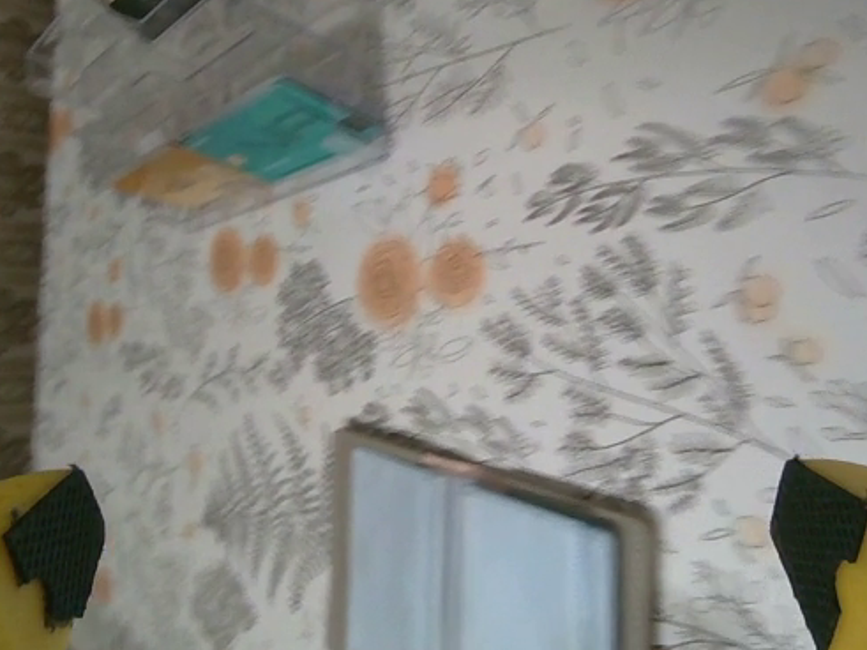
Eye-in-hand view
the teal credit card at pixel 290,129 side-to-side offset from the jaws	62 millimeters left
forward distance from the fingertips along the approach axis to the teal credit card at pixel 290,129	228 millimeters
